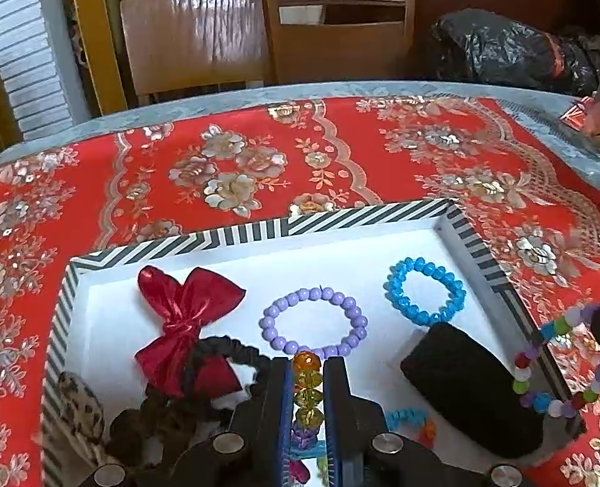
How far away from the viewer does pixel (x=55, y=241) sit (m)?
0.342 m
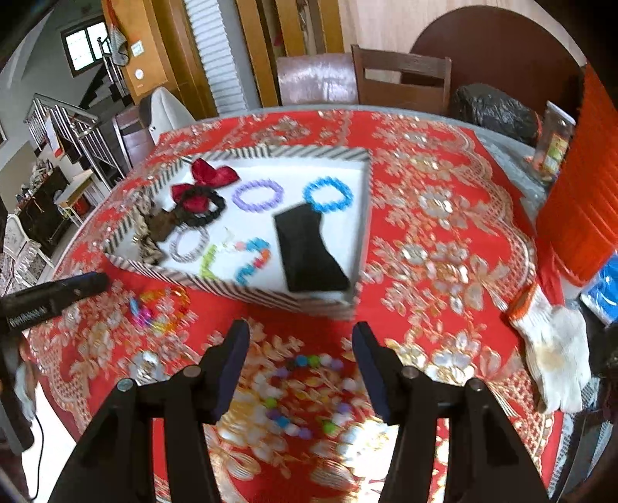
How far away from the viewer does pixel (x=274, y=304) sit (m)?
0.196 m
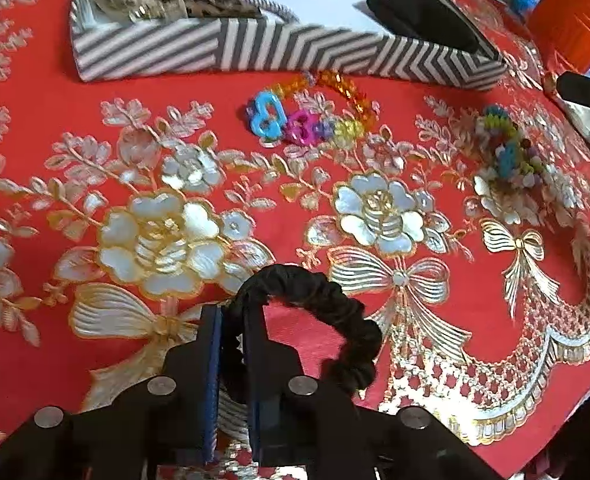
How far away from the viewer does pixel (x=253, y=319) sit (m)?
0.110 m
